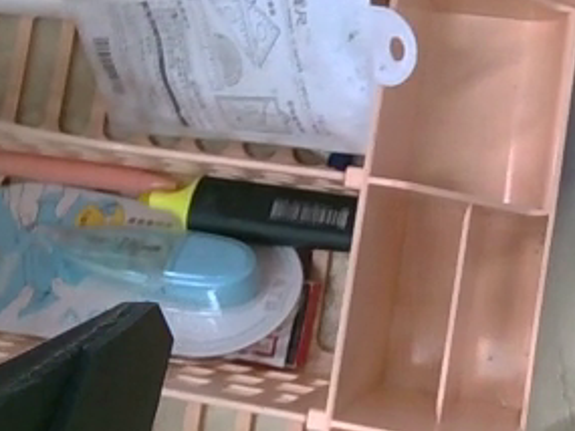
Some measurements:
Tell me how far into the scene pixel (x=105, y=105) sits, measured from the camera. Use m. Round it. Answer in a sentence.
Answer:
In this image, the depth of pixel (x=105, y=105) is roughly 0.39 m.
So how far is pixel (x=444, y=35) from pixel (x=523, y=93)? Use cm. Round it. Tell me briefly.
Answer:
Straight-line distance, pixel (x=444, y=35) to pixel (x=523, y=93): 4 cm.
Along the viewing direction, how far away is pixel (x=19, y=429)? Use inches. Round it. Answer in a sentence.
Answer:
Relative to the camera, pixel (x=19, y=429) sits at a depth of 4 in.
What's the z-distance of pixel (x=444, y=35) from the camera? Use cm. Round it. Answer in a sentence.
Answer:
From where the picture was taken, pixel (x=444, y=35) is about 32 cm away.
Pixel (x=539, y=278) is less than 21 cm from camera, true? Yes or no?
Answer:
No.
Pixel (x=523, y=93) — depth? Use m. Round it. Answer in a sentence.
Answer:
Looking through the camera, pixel (x=523, y=93) is about 0.30 m away.
